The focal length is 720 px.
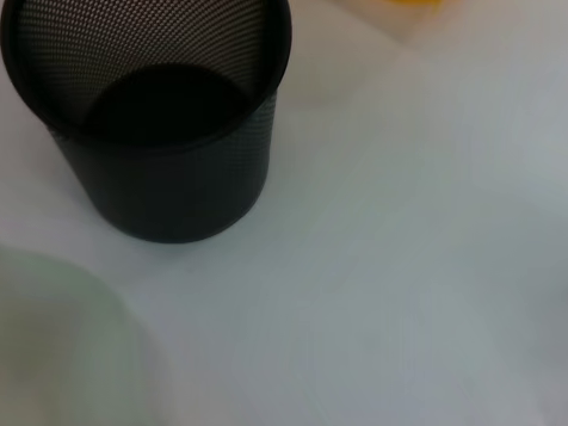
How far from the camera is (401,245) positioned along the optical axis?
11.90 inches

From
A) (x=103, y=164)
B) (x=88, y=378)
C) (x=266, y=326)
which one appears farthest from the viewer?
(x=266, y=326)

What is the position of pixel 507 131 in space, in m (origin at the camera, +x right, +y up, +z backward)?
(0.098, 0.036, -0.320)

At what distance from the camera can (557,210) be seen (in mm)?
311

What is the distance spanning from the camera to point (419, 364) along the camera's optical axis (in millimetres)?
289

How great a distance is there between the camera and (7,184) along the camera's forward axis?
0.301m

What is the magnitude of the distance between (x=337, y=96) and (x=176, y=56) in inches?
2.83

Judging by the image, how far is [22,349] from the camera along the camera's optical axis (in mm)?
266

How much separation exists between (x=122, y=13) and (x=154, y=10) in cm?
1.2

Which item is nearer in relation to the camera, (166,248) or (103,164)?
(103,164)

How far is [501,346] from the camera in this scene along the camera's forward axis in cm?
29.3

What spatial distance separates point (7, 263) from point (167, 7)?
0.108 metres

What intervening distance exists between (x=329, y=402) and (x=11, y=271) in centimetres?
12.8

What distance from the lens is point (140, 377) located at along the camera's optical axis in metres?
0.281

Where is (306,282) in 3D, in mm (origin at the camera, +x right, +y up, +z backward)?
(9, -28, -296)

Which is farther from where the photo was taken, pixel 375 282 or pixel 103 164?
pixel 375 282

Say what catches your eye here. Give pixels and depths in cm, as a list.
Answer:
- pen holder (149, 79): 30.8 cm

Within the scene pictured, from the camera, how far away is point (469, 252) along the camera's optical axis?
30.3 cm
